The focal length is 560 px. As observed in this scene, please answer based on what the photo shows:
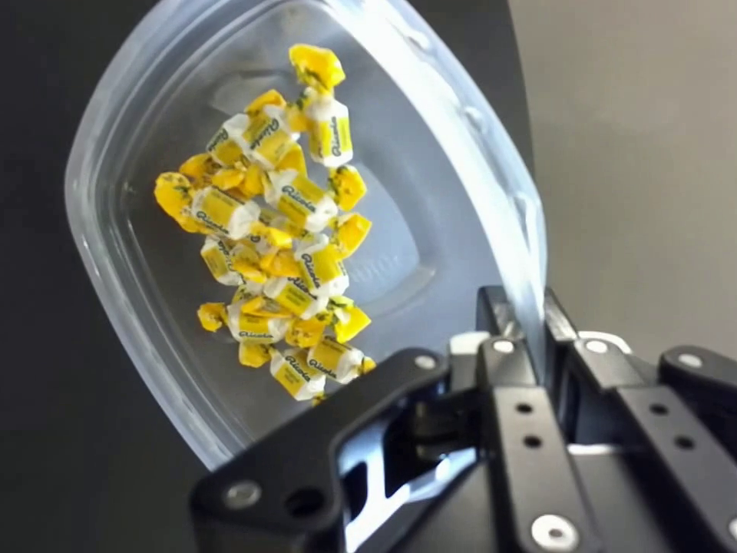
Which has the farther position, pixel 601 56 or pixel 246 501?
pixel 601 56

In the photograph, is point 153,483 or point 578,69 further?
point 578,69

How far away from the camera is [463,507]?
8.3cm

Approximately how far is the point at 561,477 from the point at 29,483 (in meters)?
0.295

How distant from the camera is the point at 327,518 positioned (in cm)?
8.7

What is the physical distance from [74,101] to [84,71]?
0.047ft

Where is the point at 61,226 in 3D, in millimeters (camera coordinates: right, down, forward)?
(-142, -23, 277)

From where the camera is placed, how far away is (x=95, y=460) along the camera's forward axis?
0.303 meters

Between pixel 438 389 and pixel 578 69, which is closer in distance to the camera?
pixel 438 389

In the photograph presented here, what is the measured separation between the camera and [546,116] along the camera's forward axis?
58.7cm

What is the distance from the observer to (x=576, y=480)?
0.077 m

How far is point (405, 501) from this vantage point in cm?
11.7

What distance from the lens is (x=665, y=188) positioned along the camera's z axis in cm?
54.9

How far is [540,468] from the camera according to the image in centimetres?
8.0

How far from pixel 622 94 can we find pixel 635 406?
553 millimetres

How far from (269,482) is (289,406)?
14.7cm

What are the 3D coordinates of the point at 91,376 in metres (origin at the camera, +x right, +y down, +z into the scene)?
(-0.137, 0.050, 0.295)
